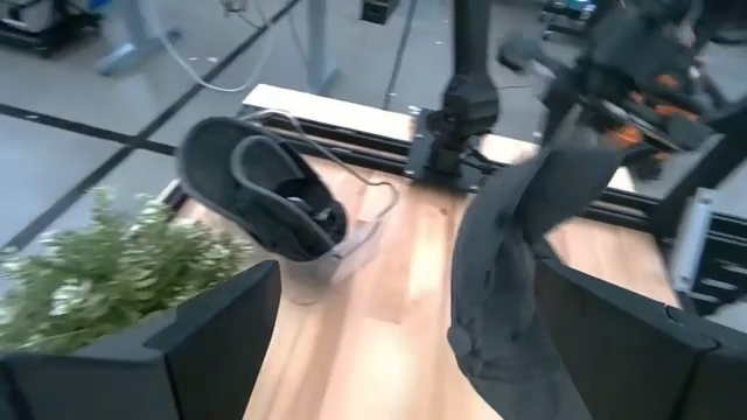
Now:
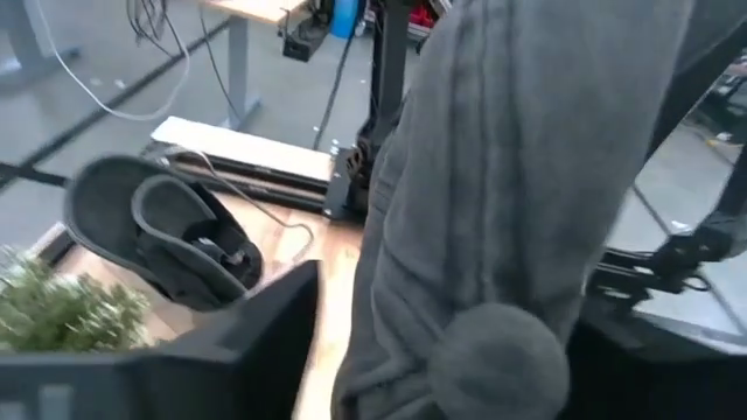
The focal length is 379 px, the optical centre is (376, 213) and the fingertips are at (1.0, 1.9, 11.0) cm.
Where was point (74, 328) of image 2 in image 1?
[192, 266]
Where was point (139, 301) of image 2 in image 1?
[243, 247]
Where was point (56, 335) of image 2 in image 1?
[180, 270]
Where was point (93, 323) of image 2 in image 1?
[207, 263]
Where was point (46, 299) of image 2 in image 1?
[171, 239]
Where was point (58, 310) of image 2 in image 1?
[181, 249]
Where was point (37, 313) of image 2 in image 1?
[166, 250]
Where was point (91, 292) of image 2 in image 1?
[204, 236]
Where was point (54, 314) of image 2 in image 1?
[177, 252]
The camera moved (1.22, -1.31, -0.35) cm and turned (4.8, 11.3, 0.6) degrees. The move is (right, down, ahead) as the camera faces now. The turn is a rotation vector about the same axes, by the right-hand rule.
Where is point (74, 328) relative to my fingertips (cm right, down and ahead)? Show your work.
Match in image 1: (192, 266)
Lens distortion: small, but there's too little parallax to triangulate reliably
Estimated depth ~ 24.8 cm
Right of the camera ~ -20.1 cm
Down from the camera ~ 7.6 cm
From the fingertips = (right, down, depth) - fingertips = (-20.1, 7.6, 24.8) - (1.0, 1.9, 11.0) = (-21.1, 5.7, 13.8) cm
Between the fingers? no
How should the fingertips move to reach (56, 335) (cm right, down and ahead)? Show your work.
Match in image 1: (180, 270)
Lens distortion: small
Corrected for the turn = (180, 270) rotated by (-4.8, -11.3, -0.6) degrees = (69, 316)
Disparity in y = 316 - 335 = -19 px
Pixels from centre = 316 - 213 = 103 px
Depth = (focal length * move down - pixels from centre * move ahead) / disparity = (379 * (-1.31) - 103 * (-0.35)) / (-19) = (-496.49 - (-36.05)) / (-19) = -460.44 / (-19) = 24.2 cm
Right of the camera ~ -20.7 cm
Down from the camera ~ 7.9 cm
From the fingertips = (right, down, depth) - fingertips = (-20.7, 7.9, 24.2) - (1.0, 1.9, 11.0) = (-21.7, 6.0, 13.2) cm
Between the fingers? no
